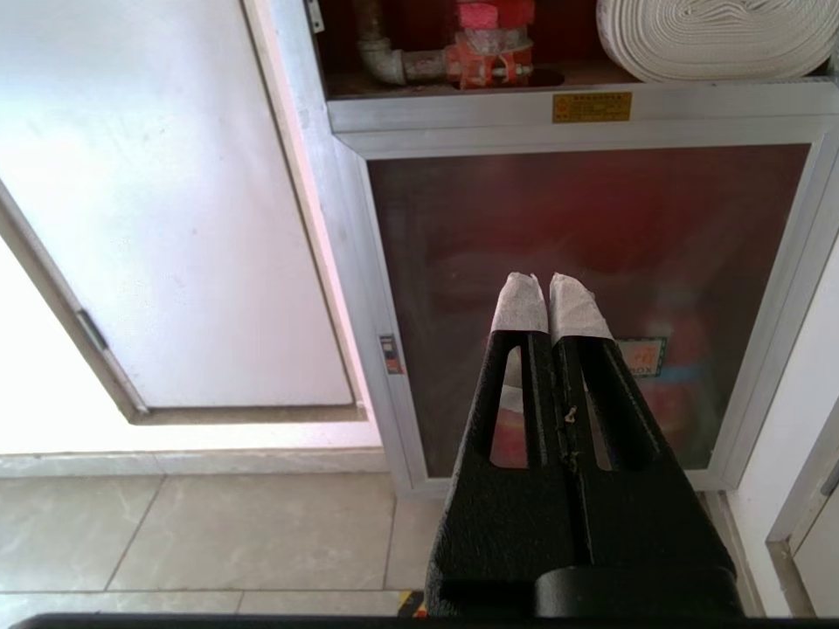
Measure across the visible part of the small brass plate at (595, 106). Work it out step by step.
Real size ≈ 9.3 cm
Opposite edges: (552, 108), (630, 106)
Size in pixels = sqrt((630 - 552)^2 + (108 - 106)^2) = 78 px
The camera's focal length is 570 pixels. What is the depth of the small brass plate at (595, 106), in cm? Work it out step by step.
Depth = focal length * real size / size in pixels = 570 * 9.3 / 78 = 68.0 cm
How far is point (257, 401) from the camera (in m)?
1.346
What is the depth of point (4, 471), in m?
1.434
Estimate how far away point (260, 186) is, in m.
0.981
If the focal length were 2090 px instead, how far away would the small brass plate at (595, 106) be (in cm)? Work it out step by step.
Depth = focal length * real size / size in pixels = 2090 * 9.3 / 78 = 249.2 cm
